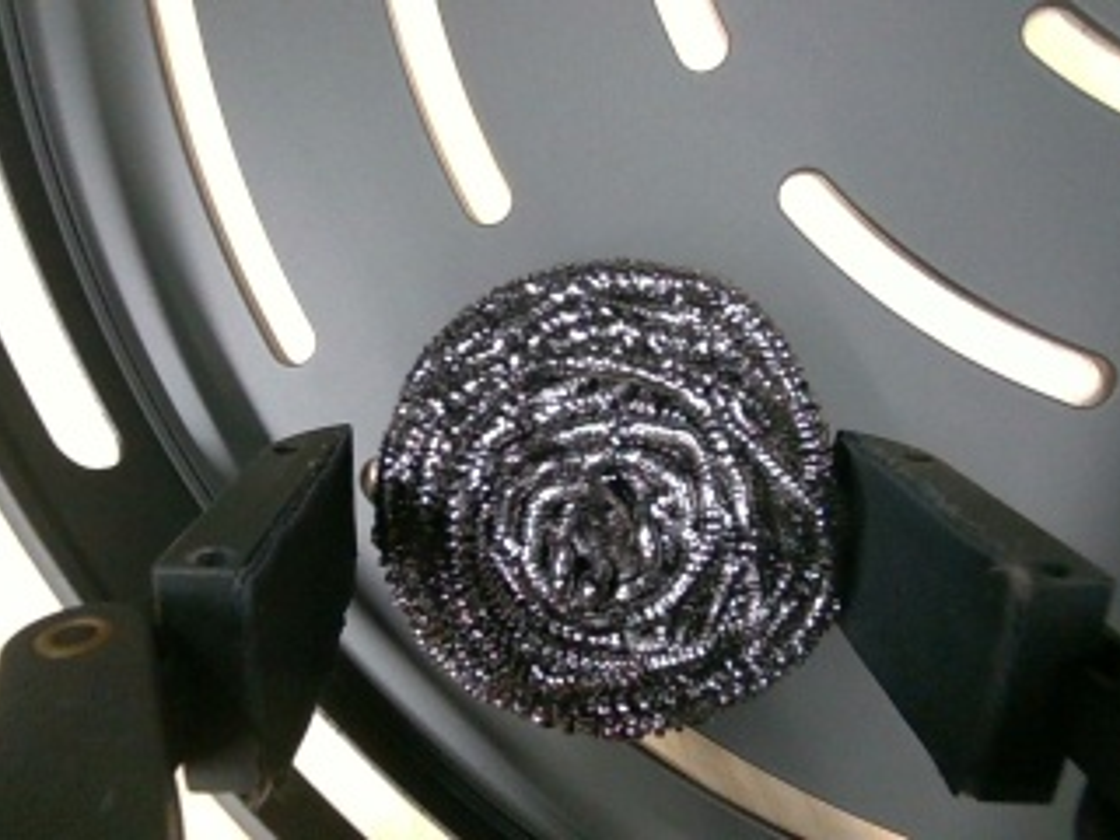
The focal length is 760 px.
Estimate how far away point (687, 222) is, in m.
0.117
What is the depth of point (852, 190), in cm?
11.4
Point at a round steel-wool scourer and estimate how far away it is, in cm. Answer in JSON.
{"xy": [603, 488], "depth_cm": 7.2}
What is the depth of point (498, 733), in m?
0.129
